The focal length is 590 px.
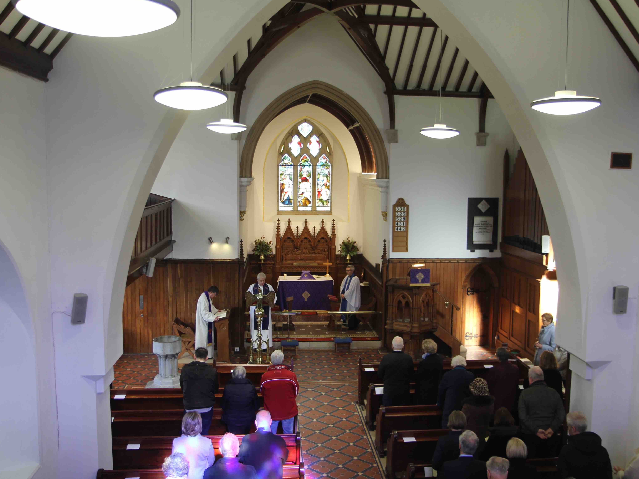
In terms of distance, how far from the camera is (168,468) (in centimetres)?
406

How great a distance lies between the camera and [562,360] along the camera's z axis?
808cm

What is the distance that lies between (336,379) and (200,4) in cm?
725

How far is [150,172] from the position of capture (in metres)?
5.68

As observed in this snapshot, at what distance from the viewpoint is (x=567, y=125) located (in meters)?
5.98

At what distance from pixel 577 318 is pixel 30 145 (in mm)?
5664

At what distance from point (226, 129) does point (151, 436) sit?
438 cm

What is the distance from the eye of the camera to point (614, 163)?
607 cm

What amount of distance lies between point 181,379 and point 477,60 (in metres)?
4.65

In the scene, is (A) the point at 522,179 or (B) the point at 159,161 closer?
(B) the point at 159,161

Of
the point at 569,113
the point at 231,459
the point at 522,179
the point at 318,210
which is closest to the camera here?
the point at 231,459

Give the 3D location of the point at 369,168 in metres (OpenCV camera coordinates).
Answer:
(1.29, -1.81, 14.98)

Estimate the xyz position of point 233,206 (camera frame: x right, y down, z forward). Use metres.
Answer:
(-1.78, -0.68, 12.11)

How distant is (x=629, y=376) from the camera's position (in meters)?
6.27

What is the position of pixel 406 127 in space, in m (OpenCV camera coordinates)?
(1.85, -2.38, 12.40)

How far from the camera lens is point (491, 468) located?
425cm

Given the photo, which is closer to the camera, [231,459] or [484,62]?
[231,459]

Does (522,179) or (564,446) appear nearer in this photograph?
(564,446)

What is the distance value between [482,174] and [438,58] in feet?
8.89

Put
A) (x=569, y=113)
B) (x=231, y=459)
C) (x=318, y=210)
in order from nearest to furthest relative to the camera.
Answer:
(x=231, y=459)
(x=569, y=113)
(x=318, y=210)

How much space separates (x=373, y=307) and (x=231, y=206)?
445 cm

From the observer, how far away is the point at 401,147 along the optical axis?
12410 mm

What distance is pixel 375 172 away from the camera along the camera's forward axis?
14.4 meters
